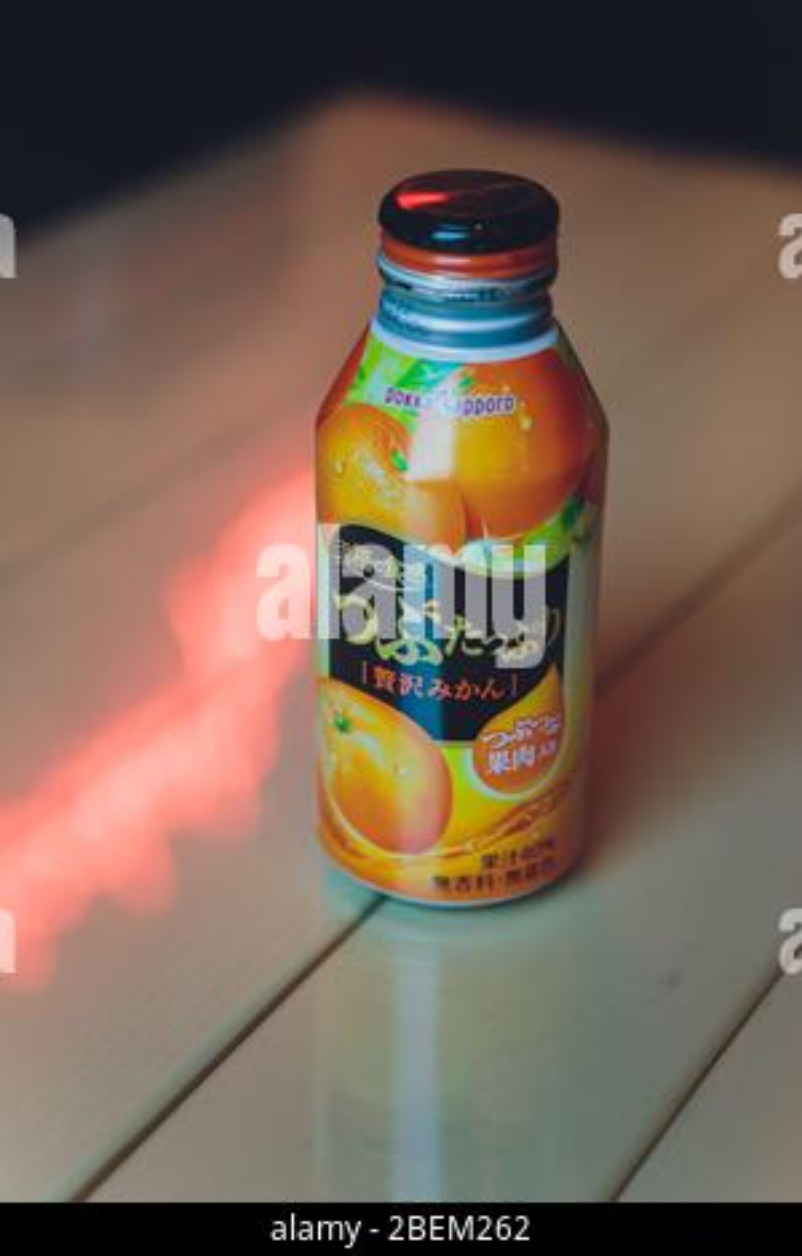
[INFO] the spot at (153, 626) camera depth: 94.9 centimeters
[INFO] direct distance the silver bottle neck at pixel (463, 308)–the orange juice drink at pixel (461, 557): 5.8 centimeters
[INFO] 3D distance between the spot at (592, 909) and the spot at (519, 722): 6.0 centimeters
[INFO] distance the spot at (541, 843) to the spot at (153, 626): 17.0 centimeters
